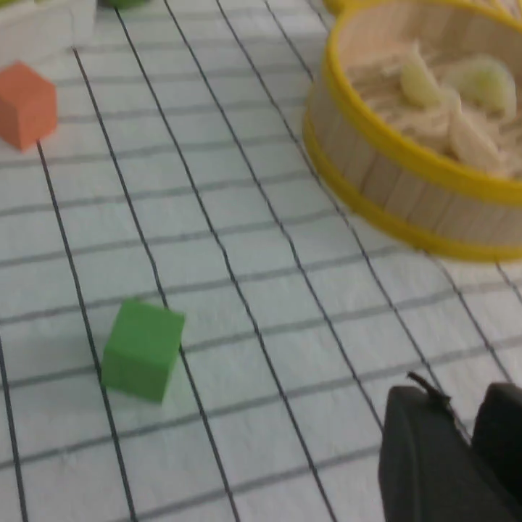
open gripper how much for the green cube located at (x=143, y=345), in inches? 1.4 in
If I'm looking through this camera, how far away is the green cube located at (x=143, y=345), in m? 0.338 m
